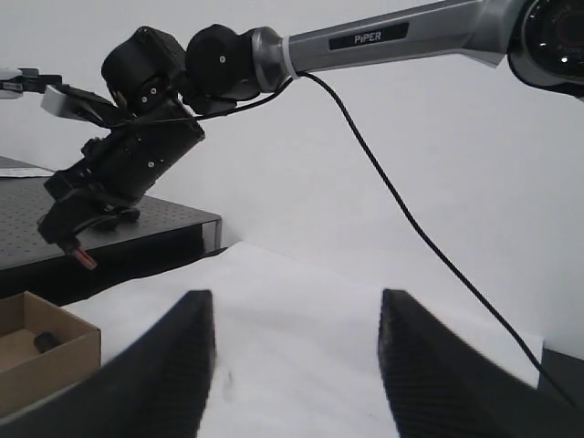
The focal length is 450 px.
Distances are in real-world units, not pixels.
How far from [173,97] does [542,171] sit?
0.52 m

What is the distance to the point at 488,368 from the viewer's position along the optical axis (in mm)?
80

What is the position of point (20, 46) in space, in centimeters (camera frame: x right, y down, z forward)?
(-74.8, -42.3, 125.2)

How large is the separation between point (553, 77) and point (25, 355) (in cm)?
58.3

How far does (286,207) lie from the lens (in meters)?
0.90

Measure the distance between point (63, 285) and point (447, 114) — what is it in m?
0.65

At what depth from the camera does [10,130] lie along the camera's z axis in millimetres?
1379

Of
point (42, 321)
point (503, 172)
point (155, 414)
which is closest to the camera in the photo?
point (155, 414)

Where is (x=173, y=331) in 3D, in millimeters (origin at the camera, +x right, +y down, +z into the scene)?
(-24, 27, 92)

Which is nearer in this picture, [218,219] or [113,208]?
[113,208]

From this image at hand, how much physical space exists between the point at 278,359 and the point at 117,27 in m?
0.88

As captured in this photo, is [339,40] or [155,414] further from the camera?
[339,40]

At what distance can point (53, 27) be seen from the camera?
46.02 inches

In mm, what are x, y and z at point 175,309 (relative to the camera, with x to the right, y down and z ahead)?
(-26, 25, 102)

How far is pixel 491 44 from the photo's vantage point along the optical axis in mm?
322

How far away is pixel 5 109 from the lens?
1.37 m

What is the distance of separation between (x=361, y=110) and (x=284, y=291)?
338 mm

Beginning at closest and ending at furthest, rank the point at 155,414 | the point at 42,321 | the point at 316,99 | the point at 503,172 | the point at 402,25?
1. the point at 155,414
2. the point at 402,25
3. the point at 42,321
4. the point at 503,172
5. the point at 316,99

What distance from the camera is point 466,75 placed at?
2.238 feet

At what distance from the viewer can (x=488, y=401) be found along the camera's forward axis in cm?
6.9

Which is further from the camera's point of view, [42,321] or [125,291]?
[125,291]

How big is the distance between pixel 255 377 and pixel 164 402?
47.3cm

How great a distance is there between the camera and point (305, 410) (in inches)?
18.65
